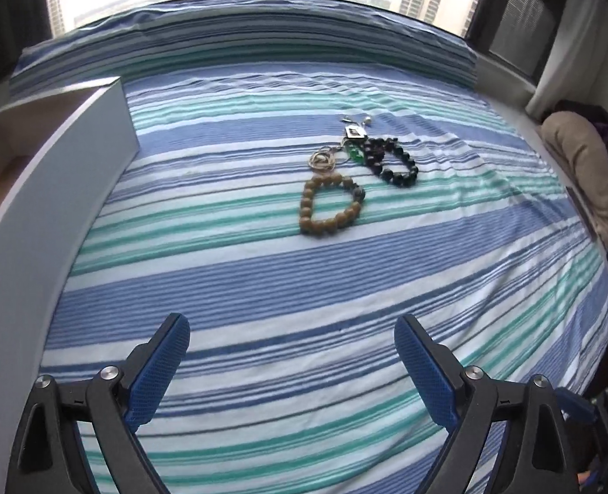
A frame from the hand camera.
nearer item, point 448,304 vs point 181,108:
point 448,304
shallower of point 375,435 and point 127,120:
point 375,435
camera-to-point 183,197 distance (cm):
23.5
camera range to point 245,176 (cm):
25.9
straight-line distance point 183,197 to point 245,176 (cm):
6.6
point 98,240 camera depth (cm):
19.6
